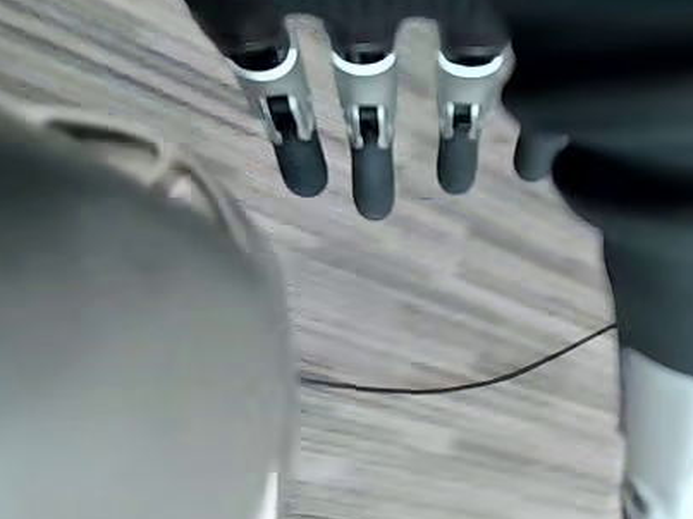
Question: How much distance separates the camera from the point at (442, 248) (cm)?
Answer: 74.2

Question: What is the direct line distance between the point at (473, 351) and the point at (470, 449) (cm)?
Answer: 14.2

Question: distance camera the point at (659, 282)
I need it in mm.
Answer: 70

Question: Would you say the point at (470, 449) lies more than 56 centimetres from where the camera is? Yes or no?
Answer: Yes

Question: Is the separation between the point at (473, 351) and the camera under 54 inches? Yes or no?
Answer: Yes

